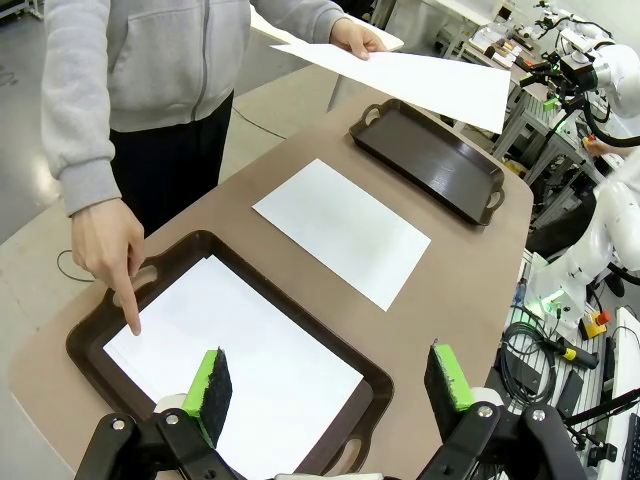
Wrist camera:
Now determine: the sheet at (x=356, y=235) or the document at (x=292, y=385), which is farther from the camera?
the sheet
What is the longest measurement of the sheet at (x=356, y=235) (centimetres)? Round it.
about 29 centimetres
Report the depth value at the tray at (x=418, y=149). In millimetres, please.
about 882 millimetres
